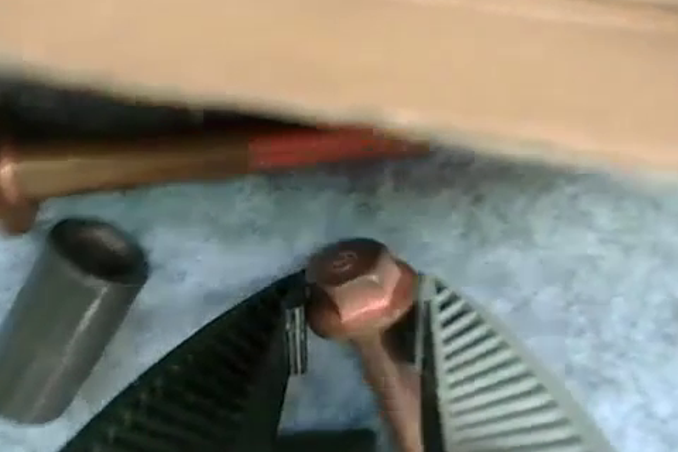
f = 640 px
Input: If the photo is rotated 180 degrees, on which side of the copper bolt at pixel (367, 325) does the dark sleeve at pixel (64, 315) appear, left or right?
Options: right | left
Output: right
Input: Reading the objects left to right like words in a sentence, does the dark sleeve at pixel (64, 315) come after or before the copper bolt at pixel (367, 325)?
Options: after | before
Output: before
